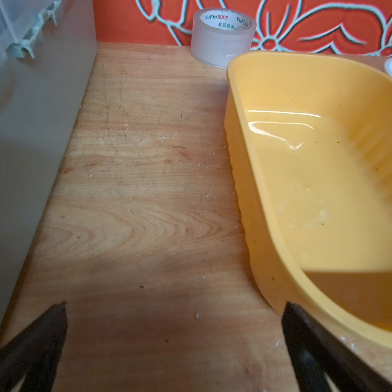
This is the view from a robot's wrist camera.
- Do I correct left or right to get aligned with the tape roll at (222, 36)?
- Right
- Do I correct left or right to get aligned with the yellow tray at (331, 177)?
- Right
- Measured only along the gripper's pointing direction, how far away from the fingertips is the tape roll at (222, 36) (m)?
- Roughly 0.312 meters
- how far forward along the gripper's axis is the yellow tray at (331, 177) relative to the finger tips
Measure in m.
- Roughly 0.137 meters
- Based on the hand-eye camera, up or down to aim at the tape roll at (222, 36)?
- Up
